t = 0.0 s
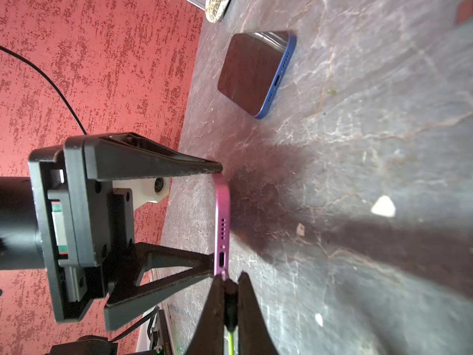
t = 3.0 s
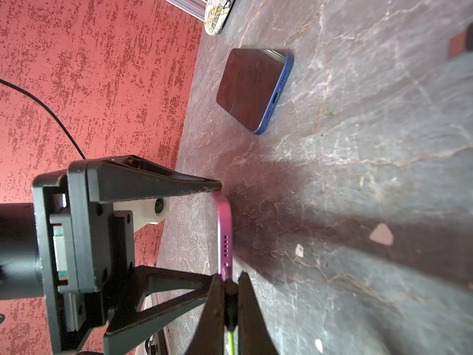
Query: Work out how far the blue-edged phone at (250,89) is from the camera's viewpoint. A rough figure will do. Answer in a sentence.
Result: The camera is separated from the blue-edged phone at (250,89) by 208 mm.
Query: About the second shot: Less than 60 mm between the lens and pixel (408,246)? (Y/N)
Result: N
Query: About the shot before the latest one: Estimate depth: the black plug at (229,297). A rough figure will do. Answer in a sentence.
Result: The camera sees the black plug at (229,297) at a depth of 83 mm.
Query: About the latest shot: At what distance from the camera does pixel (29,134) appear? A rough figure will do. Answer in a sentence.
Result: As far as I can tell, pixel (29,134) is 430 mm from the camera.
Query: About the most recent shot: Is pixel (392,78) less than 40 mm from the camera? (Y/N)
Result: N
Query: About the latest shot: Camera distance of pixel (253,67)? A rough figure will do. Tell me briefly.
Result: The camera is separated from pixel (253,67) by 210 mm.
